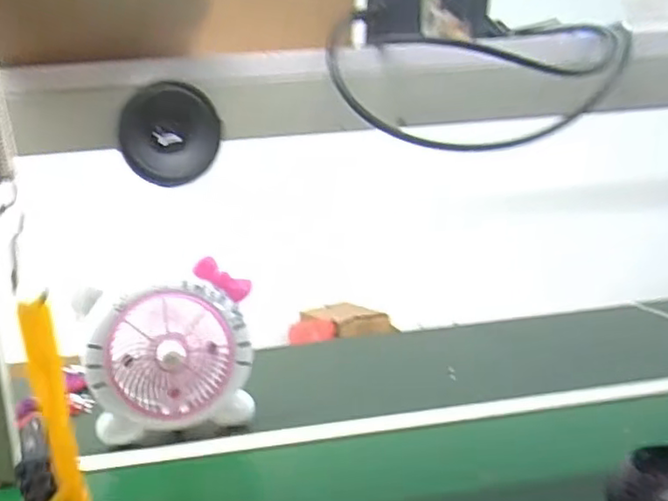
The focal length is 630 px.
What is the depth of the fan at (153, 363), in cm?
96.6
